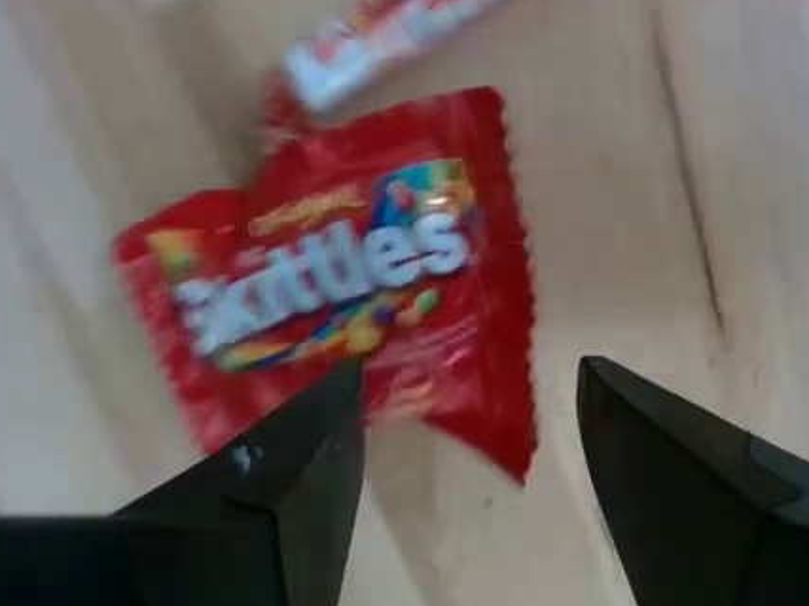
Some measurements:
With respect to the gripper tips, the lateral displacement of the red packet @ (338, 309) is 0.027 meters to the left.
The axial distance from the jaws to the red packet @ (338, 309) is 0.010 meters.
